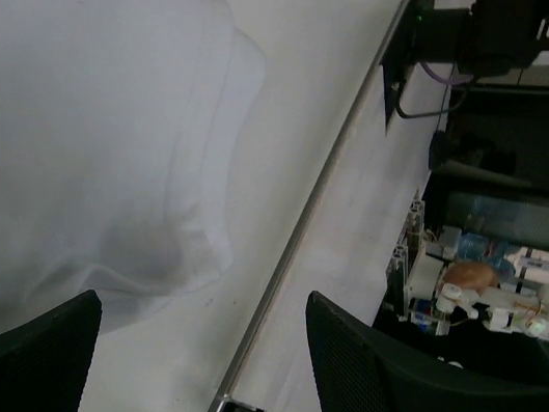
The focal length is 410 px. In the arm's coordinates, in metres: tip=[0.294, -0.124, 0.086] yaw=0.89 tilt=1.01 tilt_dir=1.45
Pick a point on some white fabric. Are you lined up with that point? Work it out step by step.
White fabric: pixel (61, 132)
Going straight down, the gripper lands at: (74, 248)
Offset right in the picture: about 0.001 m
Offset up in the picture: about 0.053 m
Picture right, in the arm's axes = (cos(yaw), sin(yaw)) = (cos(0.89), sin(0.89)) = (0.629, 0.777)
Picture up, in the arm's axes = (-sin(yaw), cos(yaw)) = (-0.777, 0.629)
Move = offset right * picture right + offset up * picture up = 0.001 * (0.629, 0.777) + 0.053 * (-0.777, 0.629) = (-0.041, 0.034) m
New position = tip + move = (0.294, -0.124) + (-0.041, 0.034) = (0.253, -0.090) m
Distance to move = sqrt((-0.041)^2 + 0.034^2) = 0.053 m
Lined up (within 0.02 m)? 0.053 >= 0.02, so no
